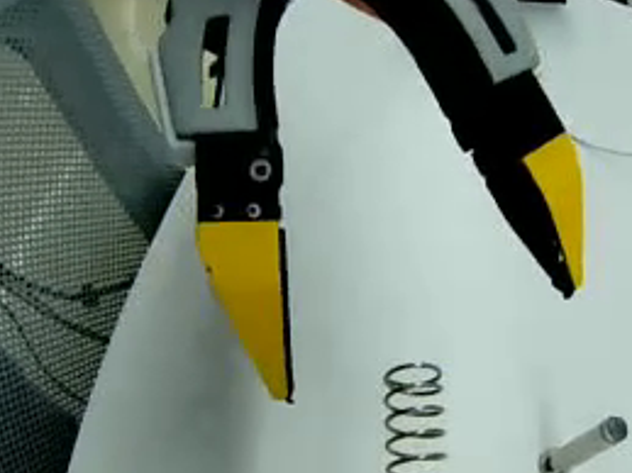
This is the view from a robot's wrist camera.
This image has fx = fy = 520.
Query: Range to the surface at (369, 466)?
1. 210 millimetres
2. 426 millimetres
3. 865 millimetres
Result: 1
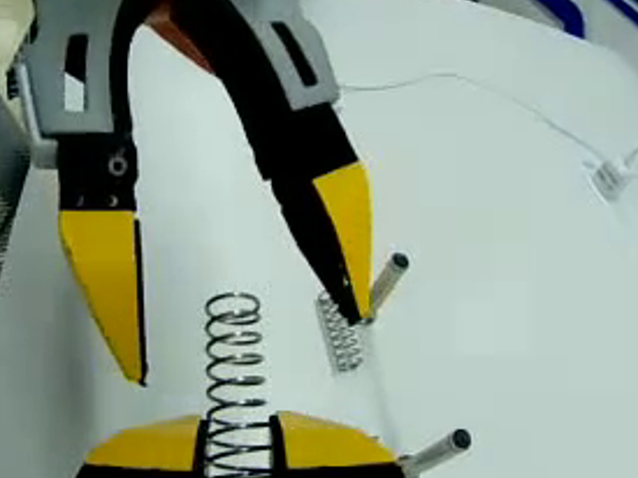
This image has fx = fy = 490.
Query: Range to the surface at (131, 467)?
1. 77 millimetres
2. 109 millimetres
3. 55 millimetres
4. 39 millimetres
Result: 1
